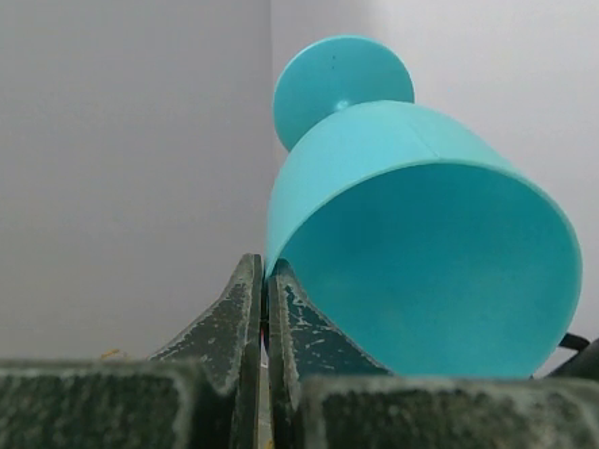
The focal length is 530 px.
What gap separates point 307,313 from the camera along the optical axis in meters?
0.10

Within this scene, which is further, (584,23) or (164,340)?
(164,340)

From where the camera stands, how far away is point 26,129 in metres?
0.64

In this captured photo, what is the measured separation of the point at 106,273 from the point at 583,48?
0.75 metres

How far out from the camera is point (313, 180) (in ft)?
0.45

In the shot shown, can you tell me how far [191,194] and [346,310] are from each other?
2.415 feet

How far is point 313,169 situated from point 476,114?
0.75 metres

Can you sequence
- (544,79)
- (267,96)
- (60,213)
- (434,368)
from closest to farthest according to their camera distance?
(434,368) < (60,213) < (544,79) < (267,96)

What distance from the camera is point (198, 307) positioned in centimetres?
96.1

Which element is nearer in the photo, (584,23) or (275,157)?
(584,23)

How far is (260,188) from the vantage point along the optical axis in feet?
3.39

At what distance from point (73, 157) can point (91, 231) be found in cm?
11.1

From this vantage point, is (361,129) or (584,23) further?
(584,23)

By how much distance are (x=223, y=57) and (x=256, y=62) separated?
0.277 feet

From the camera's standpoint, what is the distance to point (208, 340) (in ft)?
0.29

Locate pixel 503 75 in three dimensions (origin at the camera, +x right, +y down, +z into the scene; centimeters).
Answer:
(30.4, -22.3, 79.4)

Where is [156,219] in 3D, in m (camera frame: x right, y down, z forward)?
(-0.230, -0.008, 0.837)

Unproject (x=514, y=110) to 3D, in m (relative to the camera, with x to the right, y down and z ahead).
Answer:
(0.320, -0.171, 0.798)

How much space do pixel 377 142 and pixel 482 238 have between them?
58 millimetres

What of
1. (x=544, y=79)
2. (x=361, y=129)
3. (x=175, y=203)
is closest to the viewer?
(x=361, y=129)

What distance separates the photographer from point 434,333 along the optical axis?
176mm

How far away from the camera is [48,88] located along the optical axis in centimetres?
64.7

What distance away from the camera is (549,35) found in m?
0.75
